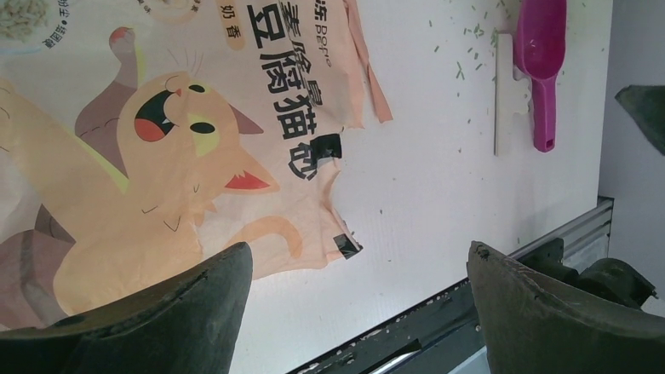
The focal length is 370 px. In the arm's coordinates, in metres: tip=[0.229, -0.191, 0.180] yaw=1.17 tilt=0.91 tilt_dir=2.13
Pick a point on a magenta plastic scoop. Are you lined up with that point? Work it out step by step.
Magenta plastic scoop: pixel (540, 42)
Where the gripper would land if lowered straight down: (258, 208)
Gap right in the image ≈ 0.368 m
Gap up in the image ≈ 0.158 m
Image right, in the arm's axes = (cos(yaw), sin(yaw)) = (cos(1.17), sin(1.17)) = (0.390, 0.921)
Image up, in the arm's axes = (-sin(yaw), cos(yaw)) = (-0.921, 0.390)
Move = gap right × image right + gap up × image up = 0.368 × (0.390, 0.921) + 0.158 × (-0.921, 0.390) = (-0.002, 0.401) m
Target = tip + move = (0.229, -0.191) + (-0.002, 0.401) = (0.227, 0.210) m
Length of the move = √((-0.002)² + 0.401²) = 0.401 m
Lined up (within 0.02 m)? 0.401 ≥ 0.02, so no
